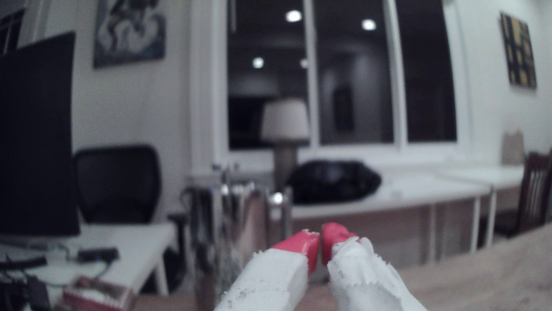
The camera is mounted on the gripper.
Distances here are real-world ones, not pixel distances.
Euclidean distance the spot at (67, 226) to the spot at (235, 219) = 50 centimeters
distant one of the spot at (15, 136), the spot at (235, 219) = The spot at (15, 136)
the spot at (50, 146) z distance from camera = 59 centimeters
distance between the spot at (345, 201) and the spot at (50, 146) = 107 centimeters
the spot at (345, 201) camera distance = 135 centimeters
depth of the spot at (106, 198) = 118 centimeters
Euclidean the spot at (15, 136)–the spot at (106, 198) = 66 centimeters
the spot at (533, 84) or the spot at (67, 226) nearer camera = The spot at (67, 226)
